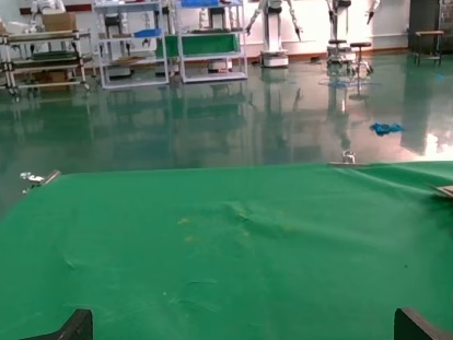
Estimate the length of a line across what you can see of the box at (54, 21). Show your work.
Actual size ≈ 38.0 cm
Edge pixels: (43, 21), (76, 21)
Size in the image = 76 - 43 = 33 px
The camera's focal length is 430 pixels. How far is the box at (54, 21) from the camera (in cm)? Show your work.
Depth = focal length · actual size / size in the image = 430 · 38.0 / 33 = 495.2 cm
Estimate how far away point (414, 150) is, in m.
2.90
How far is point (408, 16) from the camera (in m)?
6.25
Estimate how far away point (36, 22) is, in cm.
553.4
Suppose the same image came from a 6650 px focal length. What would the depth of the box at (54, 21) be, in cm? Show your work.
Depth = focal length · actual size / size in the image = 6650 · 38.0 / 33 = 7657.6 cm
